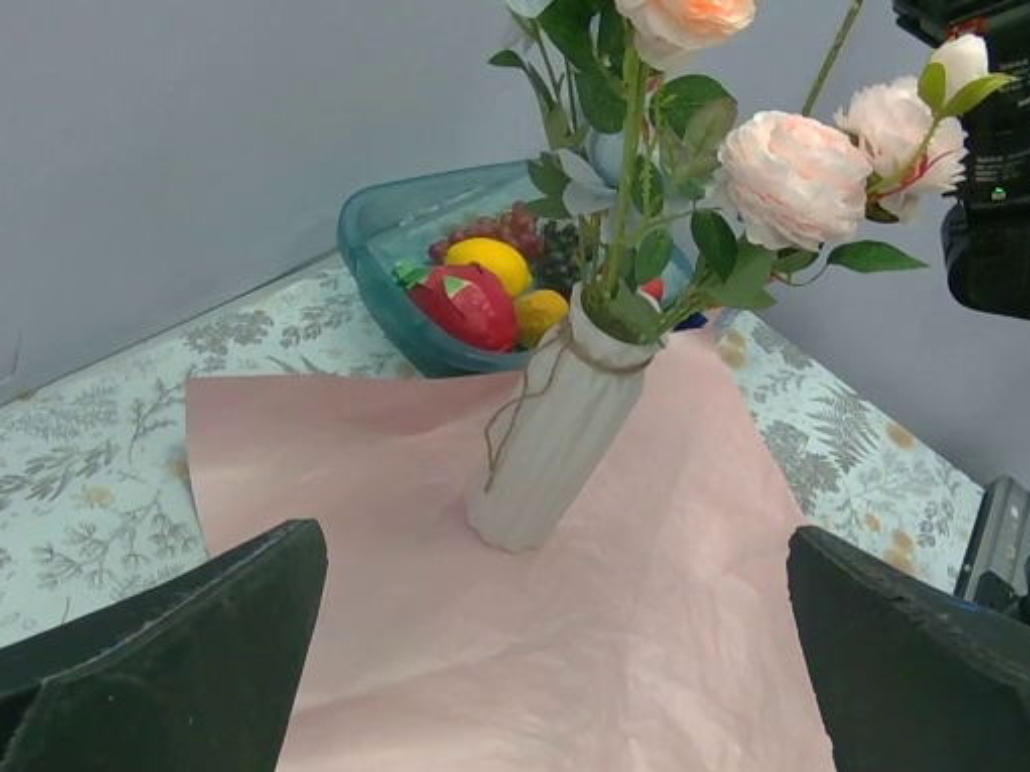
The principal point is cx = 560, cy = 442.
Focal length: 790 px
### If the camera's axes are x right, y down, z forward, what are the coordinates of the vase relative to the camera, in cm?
(1.2, -3.5, 52.2)

